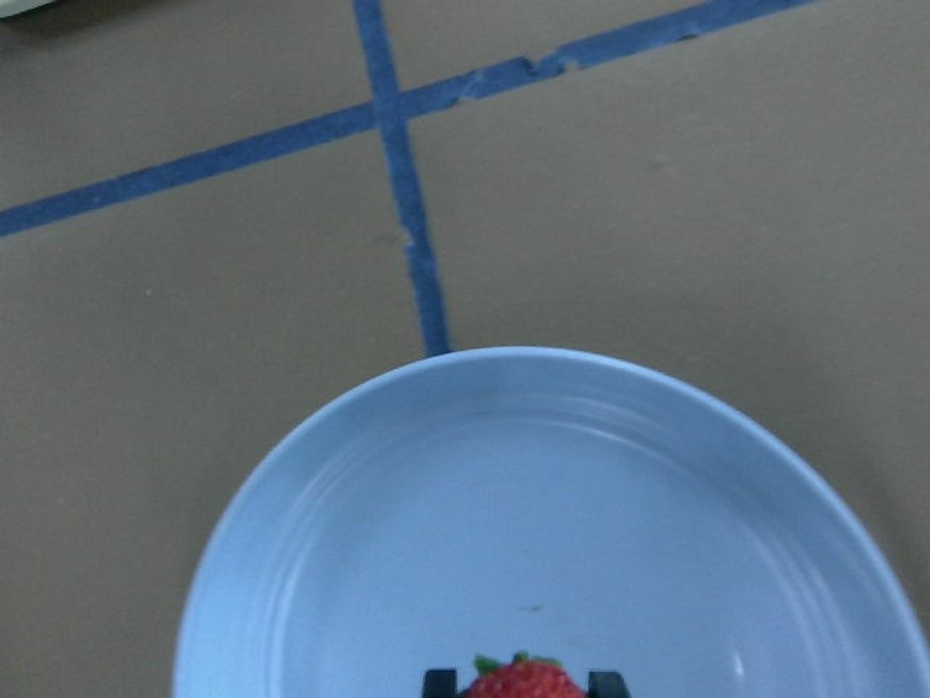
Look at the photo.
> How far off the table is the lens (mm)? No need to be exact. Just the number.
211
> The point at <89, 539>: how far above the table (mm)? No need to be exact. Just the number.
0
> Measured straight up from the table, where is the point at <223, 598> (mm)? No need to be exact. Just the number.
22
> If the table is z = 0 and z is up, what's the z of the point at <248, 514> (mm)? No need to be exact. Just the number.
24
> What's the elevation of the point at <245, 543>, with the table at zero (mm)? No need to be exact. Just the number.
21
